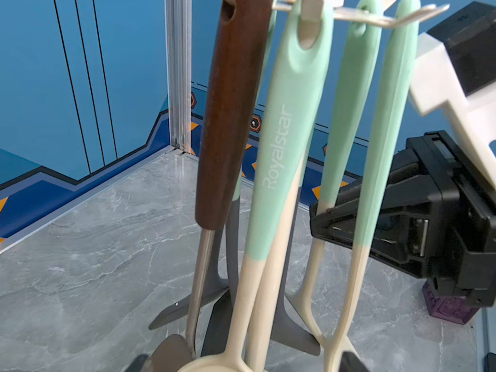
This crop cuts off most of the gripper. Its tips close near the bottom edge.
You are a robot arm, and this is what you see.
- Need to align with the dark wooden-handled utensil at x=235, y=84: what's my horizontal and vertical correction?
- Left 5 mm and up 66 mm.
- Please give the horizontal and the vertical move that line up the jaws with the spatula at x=277, y=158.
- Right 12 mm and up 40 mm.
- How far to go forward till I'm level with the spatula at x=277, y=158?
- 59 mm.
- The dark wooden-handled utensil at x=235, y=84 — how far ahead of the fingertips along the approach axis?
- 70 mm.
